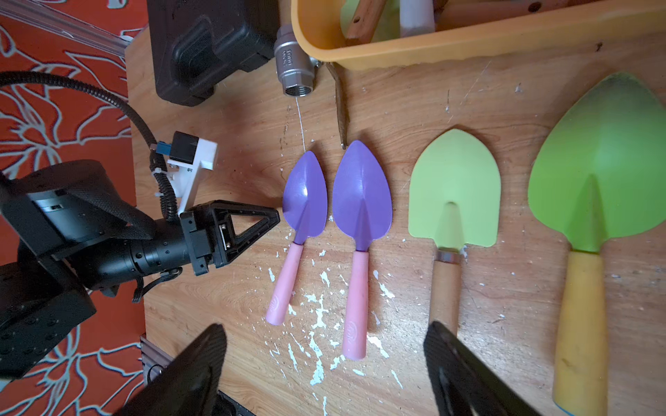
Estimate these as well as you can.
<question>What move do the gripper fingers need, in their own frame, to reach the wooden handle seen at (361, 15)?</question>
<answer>right 2.9 centimetres, up 13.3 centimetres and forward 18.5 centimetres</answer>
